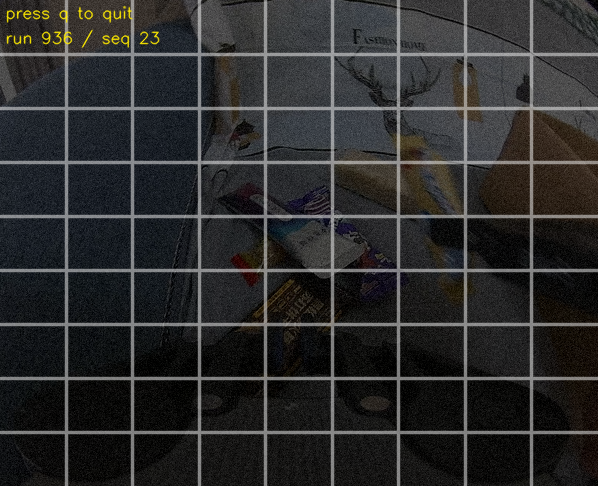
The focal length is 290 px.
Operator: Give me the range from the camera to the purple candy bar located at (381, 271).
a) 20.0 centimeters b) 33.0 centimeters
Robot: a) 20.0 centimeters
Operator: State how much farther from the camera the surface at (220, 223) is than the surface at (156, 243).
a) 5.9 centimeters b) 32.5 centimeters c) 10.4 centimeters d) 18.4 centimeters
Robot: c) 10.4 centimeters
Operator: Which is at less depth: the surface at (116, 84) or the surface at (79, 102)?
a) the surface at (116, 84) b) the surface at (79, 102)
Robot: b) the surface at (79, 102)
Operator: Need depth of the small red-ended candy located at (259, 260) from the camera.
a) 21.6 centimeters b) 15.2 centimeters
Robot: a) 21.6 centimeters
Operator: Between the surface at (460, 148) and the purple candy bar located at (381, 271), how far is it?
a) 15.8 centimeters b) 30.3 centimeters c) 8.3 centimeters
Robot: b) 30.3 centimeters
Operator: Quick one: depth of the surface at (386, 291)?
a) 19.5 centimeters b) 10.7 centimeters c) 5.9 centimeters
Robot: a) 19.5 centimeters
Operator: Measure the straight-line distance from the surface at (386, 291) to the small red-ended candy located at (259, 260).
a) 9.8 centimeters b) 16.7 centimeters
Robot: a) 9.8 centimeters
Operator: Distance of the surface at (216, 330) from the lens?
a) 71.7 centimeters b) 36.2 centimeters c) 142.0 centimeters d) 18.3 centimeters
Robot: d) 18.3 centimeters
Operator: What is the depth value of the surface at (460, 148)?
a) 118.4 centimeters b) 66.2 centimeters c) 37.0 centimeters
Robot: c) 37.0 centimeters
